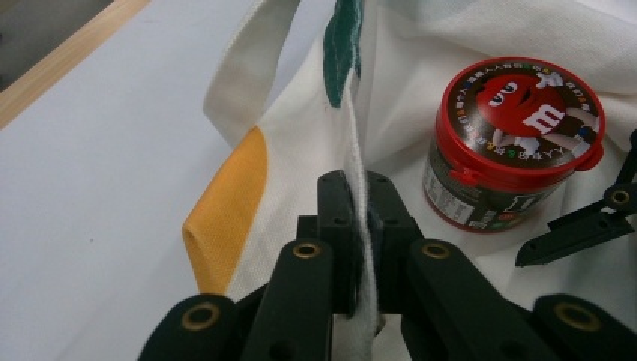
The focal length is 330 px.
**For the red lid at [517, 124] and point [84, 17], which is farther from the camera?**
Point [84, 17].

